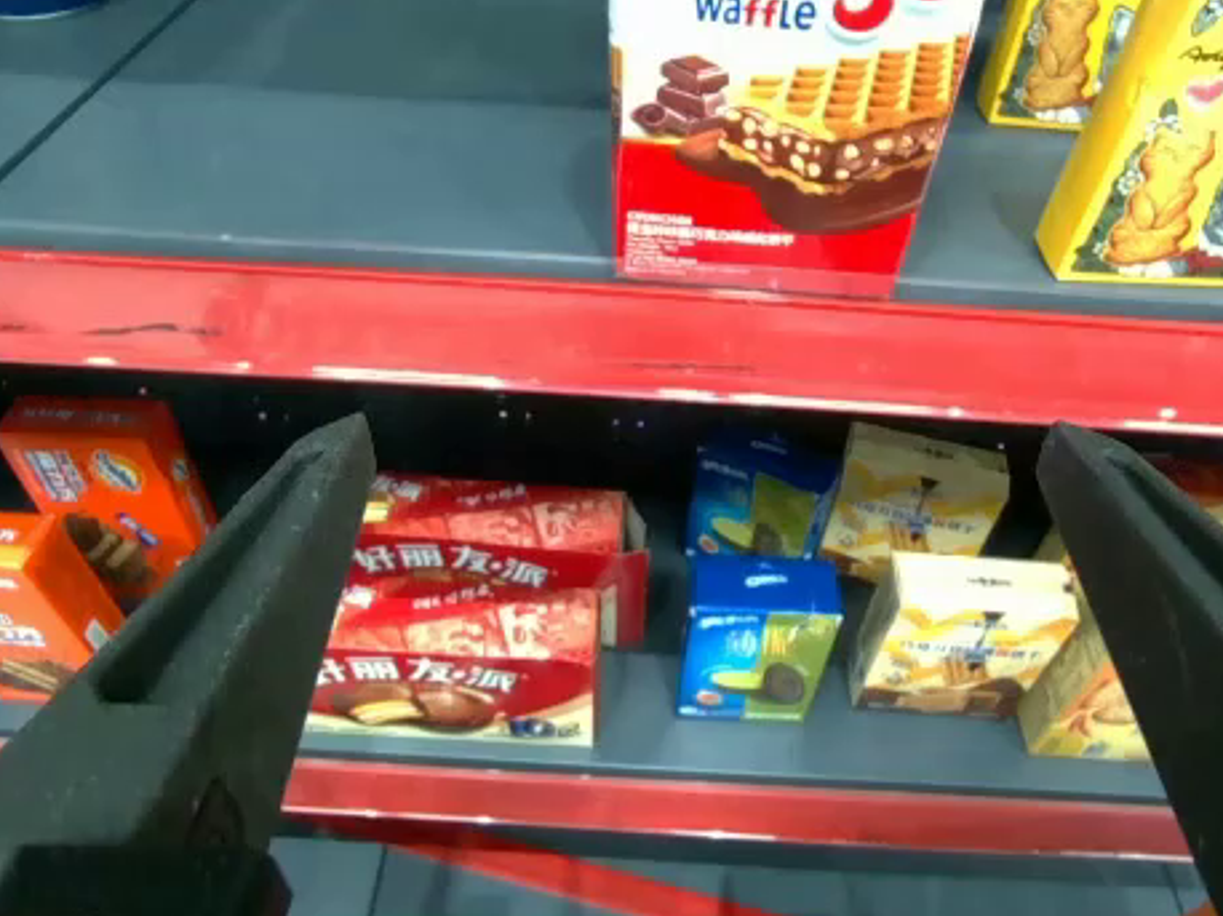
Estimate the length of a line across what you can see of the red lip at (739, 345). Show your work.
Physical size ≈ 3.7 cm
Opposite edges: (736, 403), (743, 297)
Size in the image = sqrt((743 - 736)^2 + (403 - 297)^2) = 106 px
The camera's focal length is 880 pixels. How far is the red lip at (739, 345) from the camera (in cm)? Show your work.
Distance = focal length * physical size / size in the image = 880 * 3.7 / 106 = 30.7 cm
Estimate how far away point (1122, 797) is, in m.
0.613
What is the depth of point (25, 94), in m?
0.361
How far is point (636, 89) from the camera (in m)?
0.251
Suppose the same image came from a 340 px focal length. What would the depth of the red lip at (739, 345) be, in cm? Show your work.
Distance = focal length * physical size / size in the image = 340 * 3.7 / 106 = 11.9 cm
